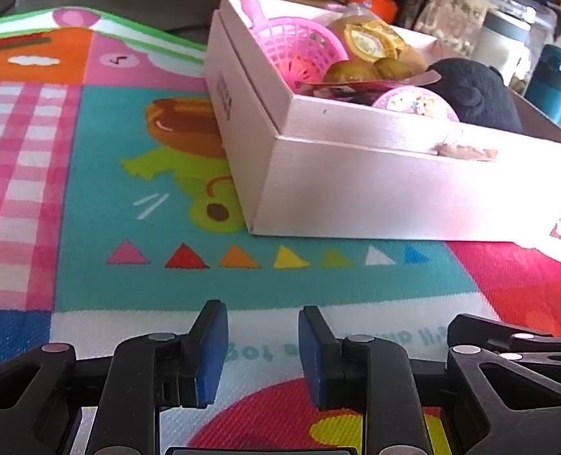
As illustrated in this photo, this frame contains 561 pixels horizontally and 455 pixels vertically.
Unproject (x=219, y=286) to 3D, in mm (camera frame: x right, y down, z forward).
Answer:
(-24, 23, 191)

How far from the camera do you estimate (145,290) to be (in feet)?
0.585

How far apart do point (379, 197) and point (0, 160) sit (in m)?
0.189

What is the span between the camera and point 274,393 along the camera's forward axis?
0.514ft

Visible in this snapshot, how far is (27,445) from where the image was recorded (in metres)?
0.059

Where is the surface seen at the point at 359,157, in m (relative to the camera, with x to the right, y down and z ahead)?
(0.034, -0.030, 0.207)

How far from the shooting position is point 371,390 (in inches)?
3.18

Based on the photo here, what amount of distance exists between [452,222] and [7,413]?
0.756 ft

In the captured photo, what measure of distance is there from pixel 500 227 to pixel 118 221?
20.7cm

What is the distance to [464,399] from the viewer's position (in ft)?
0.261

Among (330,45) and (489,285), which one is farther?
(330,45)

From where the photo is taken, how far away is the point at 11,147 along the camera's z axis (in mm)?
227

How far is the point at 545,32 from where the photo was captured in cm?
71.3

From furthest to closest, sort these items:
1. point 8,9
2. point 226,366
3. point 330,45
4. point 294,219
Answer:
point 8,9, point 330,45, point 294,219, point 226,366

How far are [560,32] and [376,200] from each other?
242.1 centimetres

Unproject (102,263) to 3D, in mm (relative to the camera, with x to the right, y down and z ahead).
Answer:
(-70, 15, 183)

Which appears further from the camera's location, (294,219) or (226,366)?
(294,219)

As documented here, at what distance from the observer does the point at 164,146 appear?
0.262 metres

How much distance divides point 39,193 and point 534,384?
0.209 meters

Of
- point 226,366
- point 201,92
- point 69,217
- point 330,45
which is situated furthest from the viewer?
point 201,92

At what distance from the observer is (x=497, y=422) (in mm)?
67

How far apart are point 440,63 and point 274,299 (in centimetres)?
18.4

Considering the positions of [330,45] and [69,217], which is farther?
[330,45]
